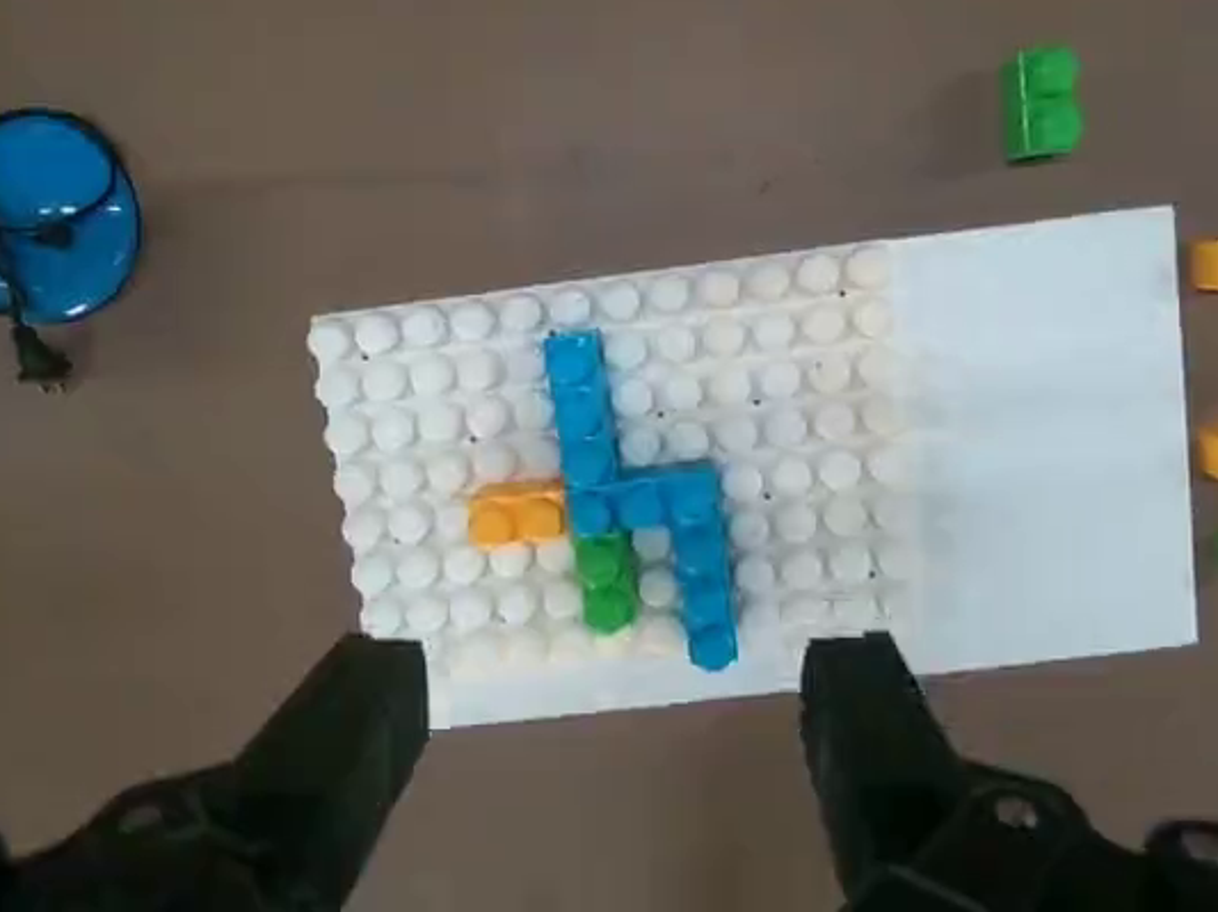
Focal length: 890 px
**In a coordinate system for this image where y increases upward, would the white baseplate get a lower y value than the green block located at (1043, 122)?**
Yes

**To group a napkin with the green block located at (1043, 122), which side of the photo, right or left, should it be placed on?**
Right

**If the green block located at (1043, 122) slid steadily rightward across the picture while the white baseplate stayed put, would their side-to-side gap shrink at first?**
No

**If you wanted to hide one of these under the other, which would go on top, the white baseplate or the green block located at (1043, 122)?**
The white baseplate

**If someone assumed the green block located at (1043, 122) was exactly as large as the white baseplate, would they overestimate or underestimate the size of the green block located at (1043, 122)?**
Overestimate

